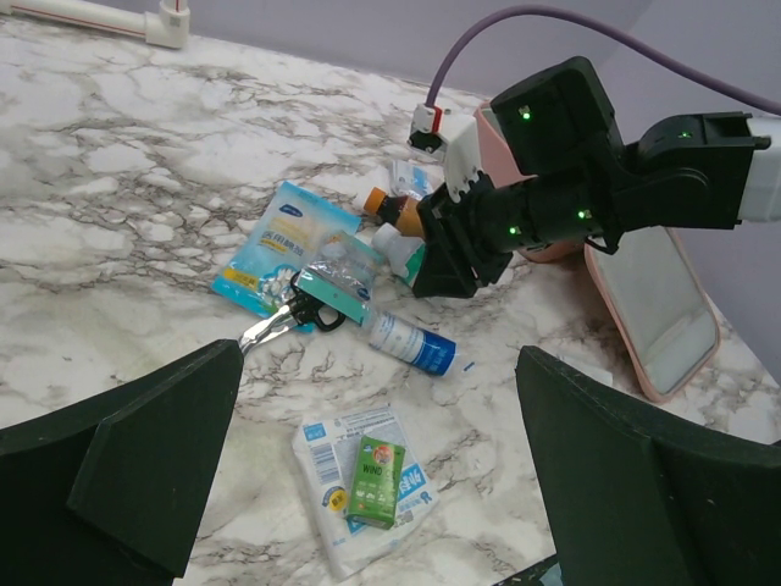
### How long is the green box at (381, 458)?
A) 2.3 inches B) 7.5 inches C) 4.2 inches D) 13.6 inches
A) 2.3 inches

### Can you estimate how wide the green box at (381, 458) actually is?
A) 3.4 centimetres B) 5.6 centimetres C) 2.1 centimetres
A) 3.4 centimetres

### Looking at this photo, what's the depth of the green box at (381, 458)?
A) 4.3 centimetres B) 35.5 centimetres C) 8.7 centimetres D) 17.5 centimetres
B) 35.5 centimetres

